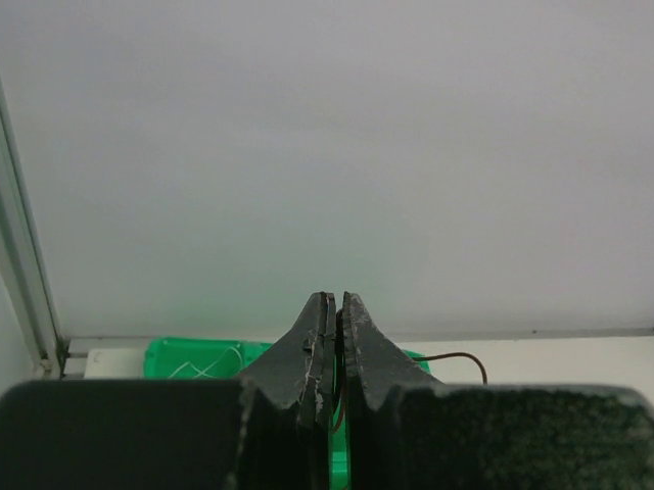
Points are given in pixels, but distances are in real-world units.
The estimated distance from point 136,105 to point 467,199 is 15.0in.
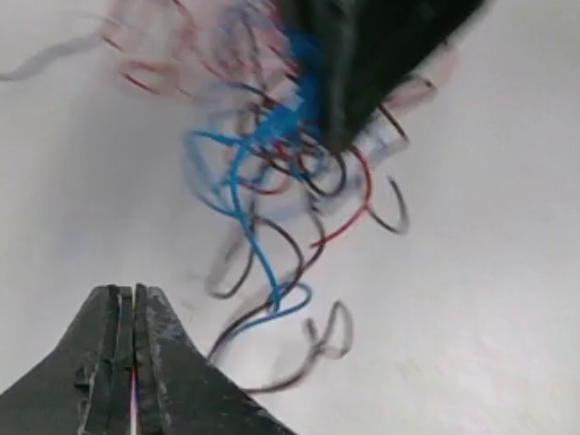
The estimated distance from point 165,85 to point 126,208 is 3.1in.
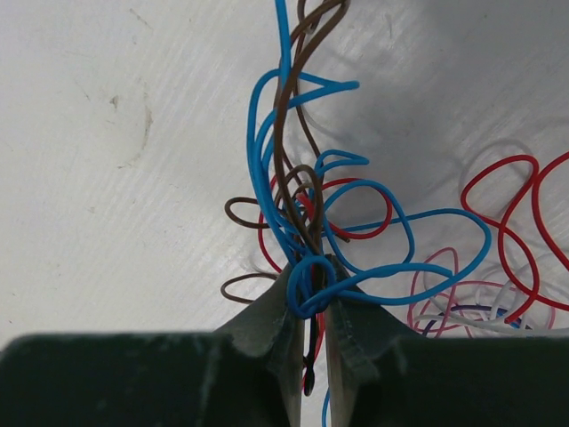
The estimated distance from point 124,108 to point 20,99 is 2.1in.
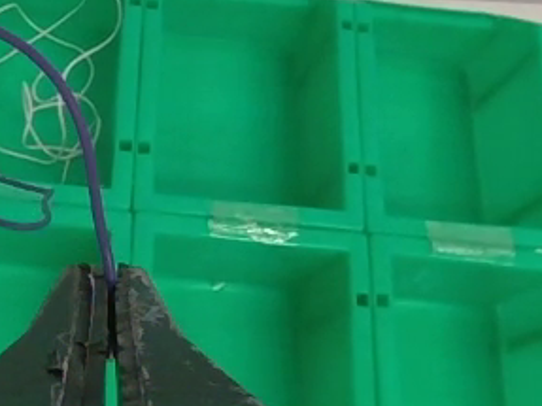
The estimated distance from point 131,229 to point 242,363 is 4.6in.
